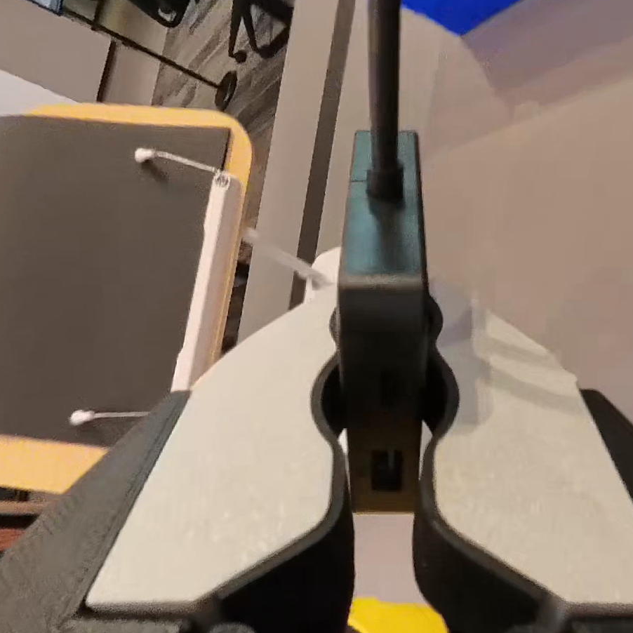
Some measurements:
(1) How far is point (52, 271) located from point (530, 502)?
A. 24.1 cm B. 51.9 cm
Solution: B. 51.9 cm
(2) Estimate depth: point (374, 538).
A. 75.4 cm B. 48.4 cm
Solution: B. 48.4 cm
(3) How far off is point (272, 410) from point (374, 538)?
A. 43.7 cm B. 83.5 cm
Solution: A. 43.7 cm
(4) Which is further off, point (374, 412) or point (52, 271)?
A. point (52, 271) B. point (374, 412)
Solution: A. point (52, 271)
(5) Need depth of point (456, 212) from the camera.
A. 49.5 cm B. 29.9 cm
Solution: A. 49.5 cm
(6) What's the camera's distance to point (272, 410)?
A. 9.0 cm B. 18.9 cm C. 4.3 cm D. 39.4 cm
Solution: A. 9.0 cm
